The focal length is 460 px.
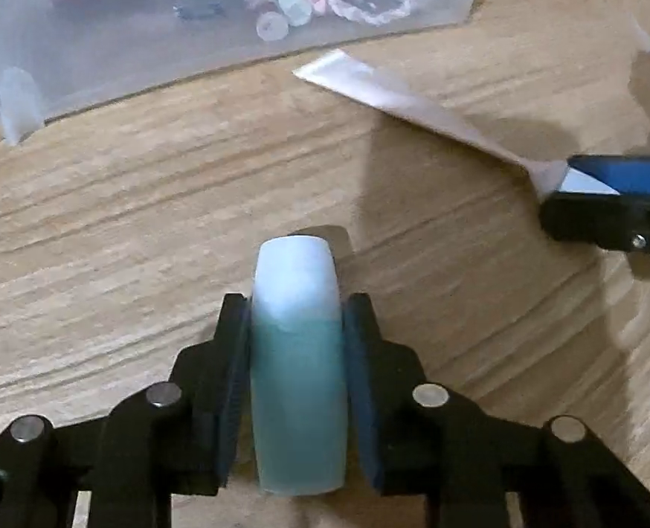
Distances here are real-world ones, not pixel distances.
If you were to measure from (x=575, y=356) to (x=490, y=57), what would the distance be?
16.3cm

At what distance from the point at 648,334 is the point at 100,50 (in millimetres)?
242

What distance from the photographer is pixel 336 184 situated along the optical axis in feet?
0.543

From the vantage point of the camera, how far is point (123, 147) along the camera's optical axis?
0.165m

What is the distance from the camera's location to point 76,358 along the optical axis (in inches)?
4.88

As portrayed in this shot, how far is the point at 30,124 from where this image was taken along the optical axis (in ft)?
0.526

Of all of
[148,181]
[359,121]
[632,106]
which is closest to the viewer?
[148,181]

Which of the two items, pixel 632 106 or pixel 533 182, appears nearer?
pixel 533 182

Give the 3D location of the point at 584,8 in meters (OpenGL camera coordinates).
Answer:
(0.206, 0.187, -0.271)

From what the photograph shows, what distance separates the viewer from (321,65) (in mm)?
199

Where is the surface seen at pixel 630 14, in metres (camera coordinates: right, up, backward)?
(0.255, 0.189, -0.270)

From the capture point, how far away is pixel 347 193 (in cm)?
16.4

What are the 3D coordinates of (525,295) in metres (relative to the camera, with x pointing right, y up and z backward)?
(0.070, -0.013, -0.149)

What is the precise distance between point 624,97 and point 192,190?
0.245 metres

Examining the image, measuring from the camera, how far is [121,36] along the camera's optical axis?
14.9cm

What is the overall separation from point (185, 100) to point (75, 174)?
0.058 m

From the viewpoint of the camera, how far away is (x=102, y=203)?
152 mm

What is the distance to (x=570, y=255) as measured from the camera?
0.159 meters

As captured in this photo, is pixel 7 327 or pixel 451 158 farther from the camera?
pixel 451 158

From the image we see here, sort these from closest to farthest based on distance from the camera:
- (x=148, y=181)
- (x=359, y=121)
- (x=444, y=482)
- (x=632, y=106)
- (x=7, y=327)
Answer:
(x=444, y=482) < (x=7, y=327) < (x=148, y=181) < (x=359, y=121) < (x=632, y=106)

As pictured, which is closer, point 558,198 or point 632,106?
point 558,198

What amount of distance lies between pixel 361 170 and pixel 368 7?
9.0cm

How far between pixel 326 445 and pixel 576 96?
21.7 cm
